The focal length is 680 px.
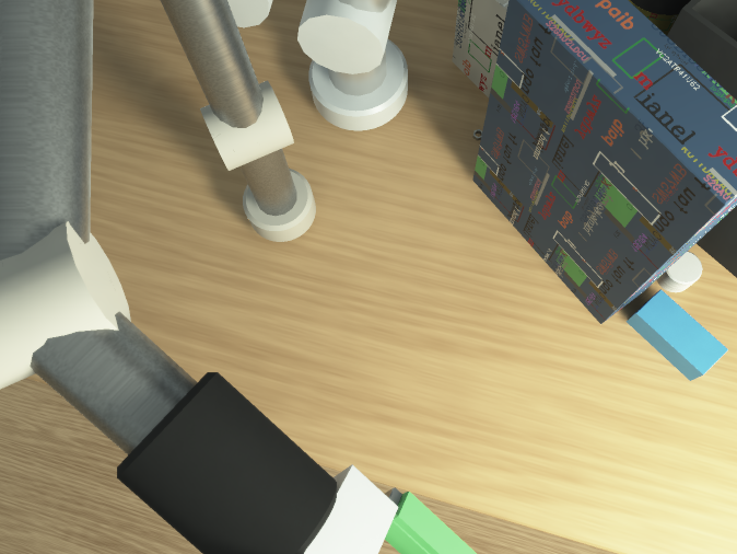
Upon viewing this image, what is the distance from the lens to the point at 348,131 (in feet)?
2.361

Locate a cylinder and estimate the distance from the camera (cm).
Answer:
[681,274], 62.2 cm

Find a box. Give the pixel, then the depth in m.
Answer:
[610,139], 0.448 m

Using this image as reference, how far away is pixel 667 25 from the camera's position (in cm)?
58.0

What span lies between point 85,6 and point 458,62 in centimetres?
50.4

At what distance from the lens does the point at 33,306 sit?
0.256 m

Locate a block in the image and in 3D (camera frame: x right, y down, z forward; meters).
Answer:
[677, 335], at (0.271, 0.051, 0.601)

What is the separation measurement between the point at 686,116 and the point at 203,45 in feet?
1.001

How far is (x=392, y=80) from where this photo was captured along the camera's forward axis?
69.6 centimetres

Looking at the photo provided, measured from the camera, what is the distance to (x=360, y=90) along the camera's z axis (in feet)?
2.244

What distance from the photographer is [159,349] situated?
0.936ft

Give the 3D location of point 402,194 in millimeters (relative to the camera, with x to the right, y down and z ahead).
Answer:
(35, -83, 693)

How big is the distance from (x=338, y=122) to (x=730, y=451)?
480 mm

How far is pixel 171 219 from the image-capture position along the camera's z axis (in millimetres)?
697

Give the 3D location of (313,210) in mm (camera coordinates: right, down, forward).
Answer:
(-54, -65, 673)

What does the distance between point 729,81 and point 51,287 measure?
0.471 metres

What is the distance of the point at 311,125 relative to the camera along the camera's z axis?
28.52 inches
